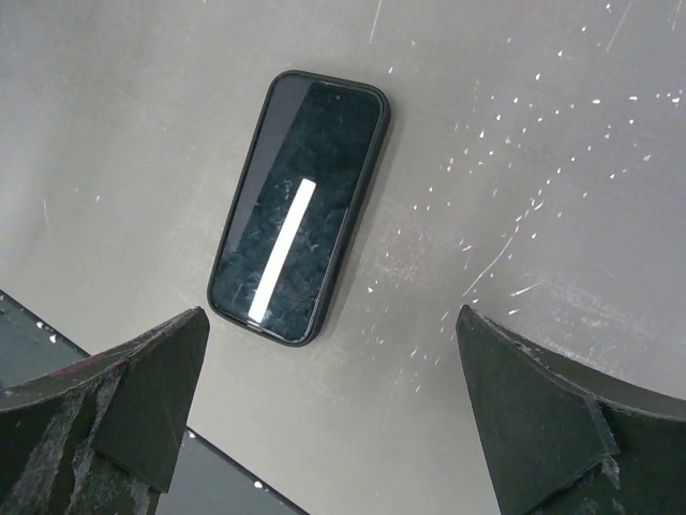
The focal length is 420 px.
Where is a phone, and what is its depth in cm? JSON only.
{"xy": [298, 204], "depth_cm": 23.8}
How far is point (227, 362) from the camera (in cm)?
26.2
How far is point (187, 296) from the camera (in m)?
0.272
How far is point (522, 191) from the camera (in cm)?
21.4
